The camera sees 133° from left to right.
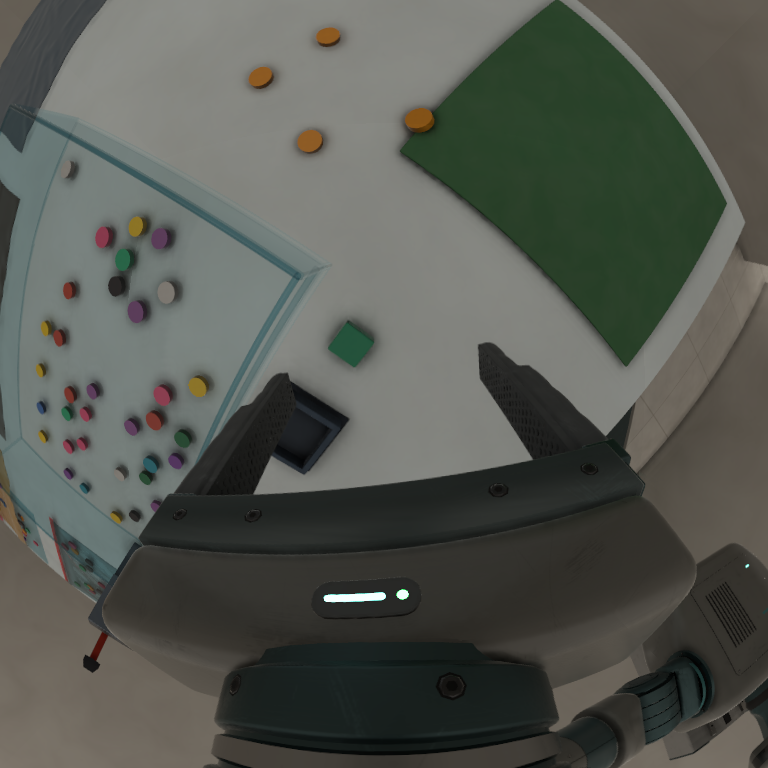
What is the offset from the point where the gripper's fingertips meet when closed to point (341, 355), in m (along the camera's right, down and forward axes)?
(-0.044, -0.024, 0.135)

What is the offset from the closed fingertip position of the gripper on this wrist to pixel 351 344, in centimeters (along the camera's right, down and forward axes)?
(-3.4, -3.5, 13.0)

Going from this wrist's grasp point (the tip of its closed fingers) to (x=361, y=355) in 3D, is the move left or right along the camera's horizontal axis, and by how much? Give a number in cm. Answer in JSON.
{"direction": "left", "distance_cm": 2.4}

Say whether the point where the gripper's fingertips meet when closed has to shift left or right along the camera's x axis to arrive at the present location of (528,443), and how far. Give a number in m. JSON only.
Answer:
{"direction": "right", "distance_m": 0.061}

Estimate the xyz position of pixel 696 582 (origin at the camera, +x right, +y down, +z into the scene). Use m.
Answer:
(0.551, 0.350, 0.320)

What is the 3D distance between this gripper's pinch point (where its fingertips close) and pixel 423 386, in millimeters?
173

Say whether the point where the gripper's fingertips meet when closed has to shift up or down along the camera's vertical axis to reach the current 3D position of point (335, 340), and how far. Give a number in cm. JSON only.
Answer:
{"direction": "up", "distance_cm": 3.9}

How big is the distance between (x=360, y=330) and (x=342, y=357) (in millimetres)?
34

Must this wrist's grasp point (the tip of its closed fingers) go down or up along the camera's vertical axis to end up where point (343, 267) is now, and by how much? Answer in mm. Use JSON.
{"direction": "up", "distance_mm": 113}

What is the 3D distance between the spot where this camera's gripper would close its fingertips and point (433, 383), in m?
0.175

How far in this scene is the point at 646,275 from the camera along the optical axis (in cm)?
30.9

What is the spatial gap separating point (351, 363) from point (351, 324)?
41 millimetres

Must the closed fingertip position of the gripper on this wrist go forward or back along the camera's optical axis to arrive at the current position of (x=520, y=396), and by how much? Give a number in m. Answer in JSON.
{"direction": "back", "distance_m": 0.074}

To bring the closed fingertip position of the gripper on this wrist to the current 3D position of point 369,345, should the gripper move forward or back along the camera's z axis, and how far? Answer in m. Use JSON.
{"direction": "forward", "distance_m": 0.131}

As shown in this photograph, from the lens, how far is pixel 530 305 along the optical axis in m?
0.337

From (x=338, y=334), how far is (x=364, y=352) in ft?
0.107

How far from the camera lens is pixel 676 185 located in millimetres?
256

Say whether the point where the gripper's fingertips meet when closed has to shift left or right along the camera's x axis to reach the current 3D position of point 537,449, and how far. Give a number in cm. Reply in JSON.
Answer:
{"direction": "right", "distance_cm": 6.1}

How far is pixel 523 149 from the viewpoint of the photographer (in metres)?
0.262

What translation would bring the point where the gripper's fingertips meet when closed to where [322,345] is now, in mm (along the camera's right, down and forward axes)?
(-67, -36, 147)
